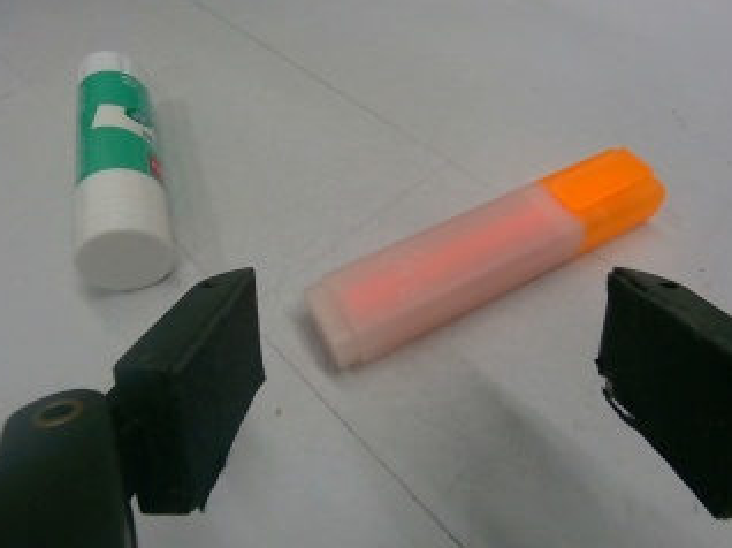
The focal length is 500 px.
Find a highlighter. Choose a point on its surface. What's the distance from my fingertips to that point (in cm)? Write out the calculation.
Where the fingertips would meet: pixel (425, 300), depth ≈ 11.2 cm
Highlighter: pixel (486, 256), depth ≈ 14.1 cm
Ahead = object depth − fingertip depth = 14.1 − 11.2 = 2.9 cm
Right of the fingertips ≈ 2.0 cm
Down from the fingertips ≈ -1.1 cm
Total distance = √(ahead² + right² + down²) = √(2.9² + 2.0² + (-1.1)²) = 3.7 cm
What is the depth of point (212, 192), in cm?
17.6
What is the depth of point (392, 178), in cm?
18.0
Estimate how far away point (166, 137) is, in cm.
19.4
